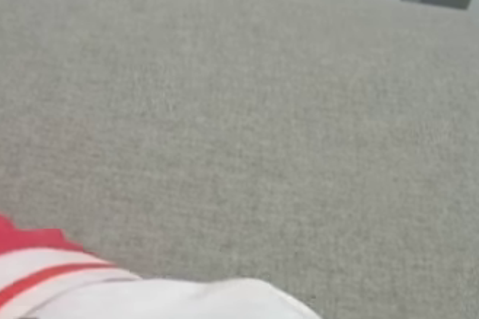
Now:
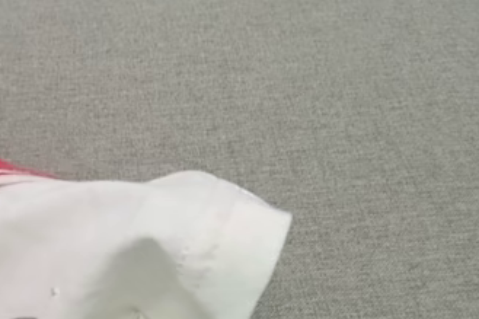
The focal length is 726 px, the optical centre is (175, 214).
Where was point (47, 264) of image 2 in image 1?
out of view
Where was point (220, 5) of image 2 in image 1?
[271, 82]
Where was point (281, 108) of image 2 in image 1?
[303, 236]
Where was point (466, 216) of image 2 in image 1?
out of view
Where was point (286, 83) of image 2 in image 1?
[315, 205]
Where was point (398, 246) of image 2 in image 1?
out of view
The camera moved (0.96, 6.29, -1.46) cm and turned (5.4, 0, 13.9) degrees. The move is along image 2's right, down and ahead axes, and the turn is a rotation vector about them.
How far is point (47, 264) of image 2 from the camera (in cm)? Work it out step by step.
In image 1: out of view, so can't triangulate
Depth ≈ 14.3 cm
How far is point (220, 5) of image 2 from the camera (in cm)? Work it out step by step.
In image 1: (271, 82)
Lens distortion: small
With the camera's turn undone = (271, 82) rotated by (-5.4, 0, -13.9) degrees = (244, 132)
Shift in y = 132 - 5 = 127 px
Pixels from centre = 132 - 214 = -82 px
Depth = (focal length × move down - pixels from centre × move ahead) / shift = (726 × 6.29 - (-82) × (-1.46)) / 127 = (4566.54 - 119.72) / 127 = 4446.82 / 127 = 35.0 cm
